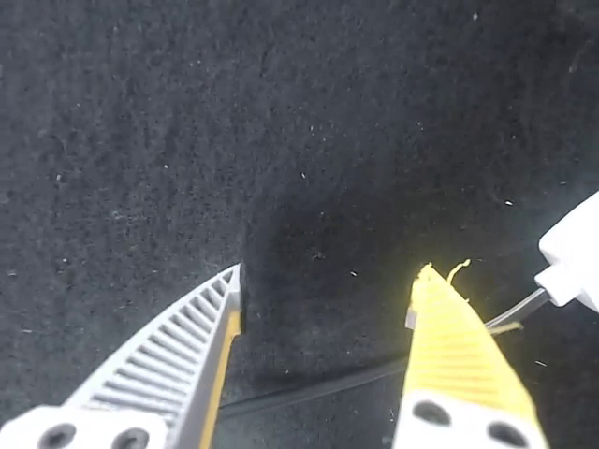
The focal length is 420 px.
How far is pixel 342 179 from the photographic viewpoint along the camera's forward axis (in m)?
0.131

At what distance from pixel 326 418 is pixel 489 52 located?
0.128 meters

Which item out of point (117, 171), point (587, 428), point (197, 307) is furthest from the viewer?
point (587, 428)

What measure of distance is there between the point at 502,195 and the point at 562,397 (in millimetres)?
77

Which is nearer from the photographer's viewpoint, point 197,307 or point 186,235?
point 197,307

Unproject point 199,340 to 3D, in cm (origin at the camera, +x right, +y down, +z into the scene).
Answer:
(-2.0, 2.8, 9.7)

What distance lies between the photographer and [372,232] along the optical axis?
0.135 meters

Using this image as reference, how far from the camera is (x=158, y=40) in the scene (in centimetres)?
12.3

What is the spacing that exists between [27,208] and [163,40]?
6.5 cm

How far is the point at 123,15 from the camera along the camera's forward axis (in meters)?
0.122

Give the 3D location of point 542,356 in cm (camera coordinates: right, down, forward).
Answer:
(8.6, 4.7, 14.5)

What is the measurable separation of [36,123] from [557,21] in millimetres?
156

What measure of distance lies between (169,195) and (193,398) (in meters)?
0.068

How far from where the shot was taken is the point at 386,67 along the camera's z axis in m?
0.126

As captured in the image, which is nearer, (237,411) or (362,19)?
(362,19)

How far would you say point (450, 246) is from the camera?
0.137 metres

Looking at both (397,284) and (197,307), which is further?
(397,284)

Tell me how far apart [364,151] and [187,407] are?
0.086 meters

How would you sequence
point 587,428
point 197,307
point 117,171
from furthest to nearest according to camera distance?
point 587,428
point 117,171
point 197,307

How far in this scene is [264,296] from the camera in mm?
138

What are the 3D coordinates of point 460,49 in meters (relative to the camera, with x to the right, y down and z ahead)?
(0.050, -0.050, 0.125)

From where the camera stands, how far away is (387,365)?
0.143m

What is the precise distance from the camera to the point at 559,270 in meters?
0.132
